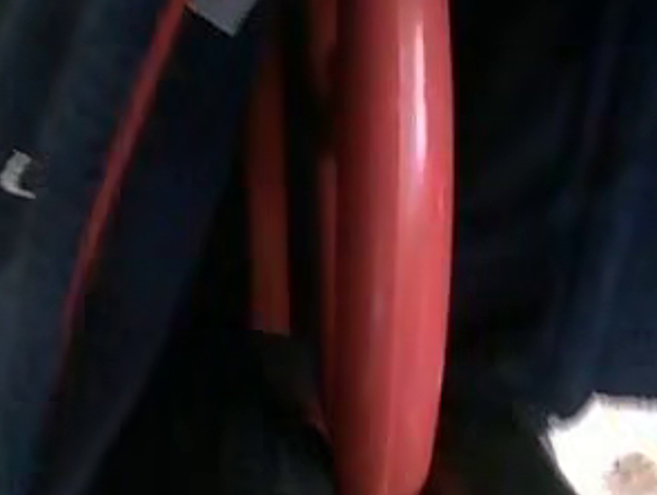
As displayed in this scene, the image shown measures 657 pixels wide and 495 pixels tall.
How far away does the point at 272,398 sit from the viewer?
0.073m

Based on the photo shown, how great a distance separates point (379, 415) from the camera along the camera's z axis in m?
0.067

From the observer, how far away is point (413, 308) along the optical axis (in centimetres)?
6.7

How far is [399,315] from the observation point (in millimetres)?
67

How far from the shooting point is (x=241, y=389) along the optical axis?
0.074 meters

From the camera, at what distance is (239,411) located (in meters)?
0.070

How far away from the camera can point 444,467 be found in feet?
0.229
